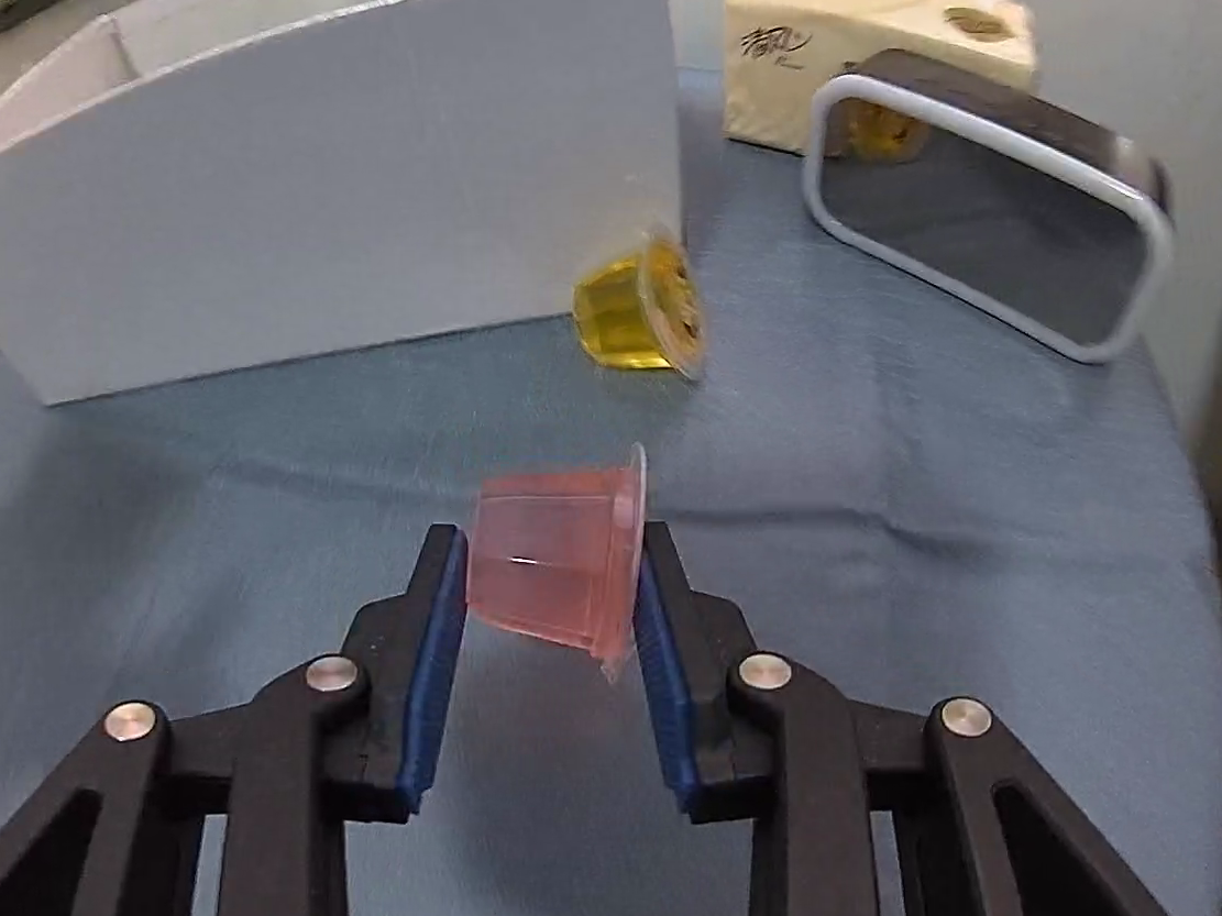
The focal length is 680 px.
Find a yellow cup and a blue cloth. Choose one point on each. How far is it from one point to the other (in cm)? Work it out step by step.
Yellow cup: at (636, 312), depth ≈ 19.7 cm
Blue cloth: at (928, 506), depth ≈ 16.5 cm
Difference in the image plane ≈ 9.7 cm
Depth difference = 19.7 − 16.5 = 3.2 cm
Straight-line distance = √(difference in the image plane² + depth difference²) = √(9.7² + 3.2²) = 10.2 cm
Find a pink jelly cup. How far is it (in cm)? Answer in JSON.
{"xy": [556, 545], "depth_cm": 12.1}
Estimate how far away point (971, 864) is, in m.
0.042
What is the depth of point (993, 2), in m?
0.209
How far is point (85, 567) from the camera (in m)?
0.191
